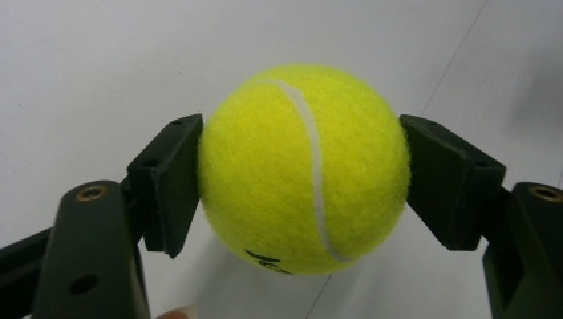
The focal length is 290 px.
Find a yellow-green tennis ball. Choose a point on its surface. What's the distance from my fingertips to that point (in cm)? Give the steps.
Where the fingertips would meet: at (294, 147), depth ≈ 10.8 cm
Yellow-green tennis ball: at (303, 174), depth ≈ 7.6 cm
Ahead = object depth − fingertip depth = 7.6 − 10.8 = -3.2 cm
Right of the fingertips ≈ 0.1 cm
Down from the fingertips ≈ 0.9 cm
Straight-line distance = √(ahead² + right² + down²) = √((-3.2)² + 0.1² + 0.9²) = 3.3 cm
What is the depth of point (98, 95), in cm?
16.4
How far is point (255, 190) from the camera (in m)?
0.08
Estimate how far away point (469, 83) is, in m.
0.21
